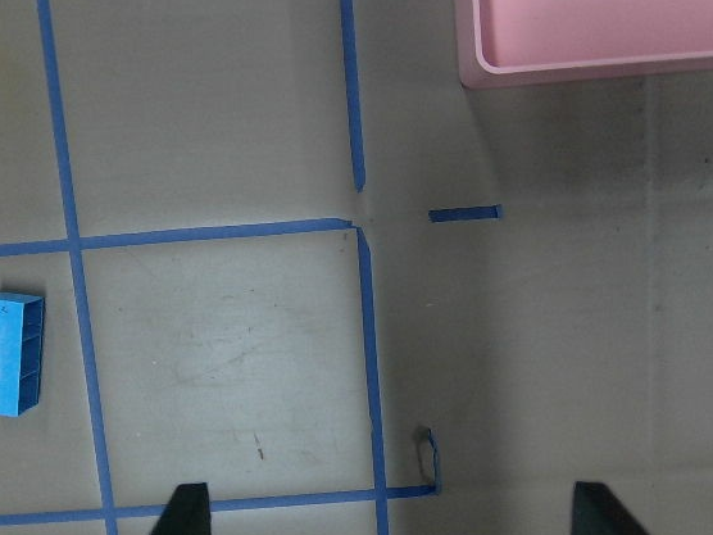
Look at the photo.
Can you tell how far the blue block @ x=0, y=352 is from the camera? -> 0.470 m.
What is the distance between the camera and point x=267, y=462? -> 0.516 m.
What distance separates point x=435, y=275 from the camera? -> 0.500 m.
Distance of point x=505, y=8 from the lens? -> 0.474 m.
In this picture, how far from the camera is point x=190, y=345? -> 0.504 m.
Report the depth value at point x=363, y=509. -> 0.522 m.
distance camera point x=486, y=399 -> 0.512 m.
So how far away from us is point x=646, y=444 in this picture? -> 0.518 m.
